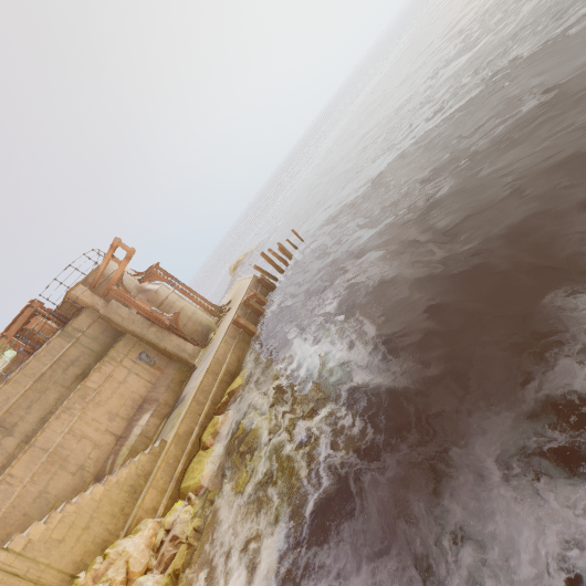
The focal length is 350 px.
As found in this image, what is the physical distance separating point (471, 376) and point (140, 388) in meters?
14.3

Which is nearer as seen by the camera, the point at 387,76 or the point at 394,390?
the point at 394,390

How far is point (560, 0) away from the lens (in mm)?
15556

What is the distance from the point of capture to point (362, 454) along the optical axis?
7.35 metres

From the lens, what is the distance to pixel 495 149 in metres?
11.8

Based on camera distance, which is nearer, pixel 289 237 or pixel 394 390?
pixel 394 390

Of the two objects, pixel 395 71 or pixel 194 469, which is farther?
pixel 395 71

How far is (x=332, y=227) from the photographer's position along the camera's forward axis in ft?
78.6

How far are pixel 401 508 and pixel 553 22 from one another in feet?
64.4

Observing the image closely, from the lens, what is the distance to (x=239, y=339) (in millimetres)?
18048

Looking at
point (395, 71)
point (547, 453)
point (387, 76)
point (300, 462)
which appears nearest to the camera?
point (547, 453)

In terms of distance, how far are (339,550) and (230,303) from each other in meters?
17.2

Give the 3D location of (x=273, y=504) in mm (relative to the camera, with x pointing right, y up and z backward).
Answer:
(-467, -5136, -8704)

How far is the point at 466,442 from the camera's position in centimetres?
605

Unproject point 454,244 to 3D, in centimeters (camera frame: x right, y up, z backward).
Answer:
(471, 140, -1017)

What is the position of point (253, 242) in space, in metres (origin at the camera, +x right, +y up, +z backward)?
(-7.46, 9.63, -67.39)

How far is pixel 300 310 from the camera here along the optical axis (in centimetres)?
1839

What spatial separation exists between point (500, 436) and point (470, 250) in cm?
531

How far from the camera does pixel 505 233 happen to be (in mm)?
8718

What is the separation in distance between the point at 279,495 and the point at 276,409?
340 cm

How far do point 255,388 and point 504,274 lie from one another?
11205 millimetres

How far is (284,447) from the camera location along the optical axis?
9.98m

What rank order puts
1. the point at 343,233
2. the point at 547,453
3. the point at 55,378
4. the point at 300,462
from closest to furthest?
1. the point at 547,453
2. the point at 300,462
3. the point at 55,378
4. the point at 343,233
